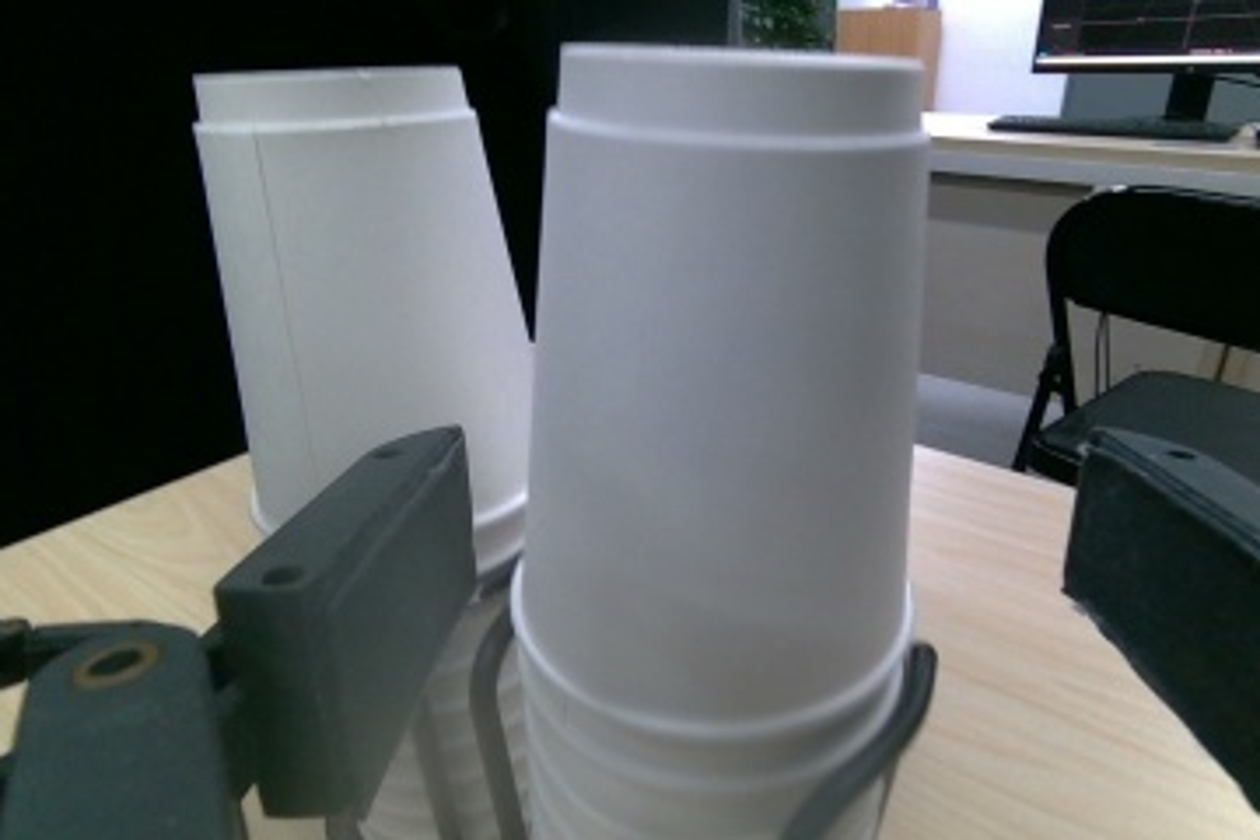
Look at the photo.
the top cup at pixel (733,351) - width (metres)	0.063
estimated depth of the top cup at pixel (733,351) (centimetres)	11.0
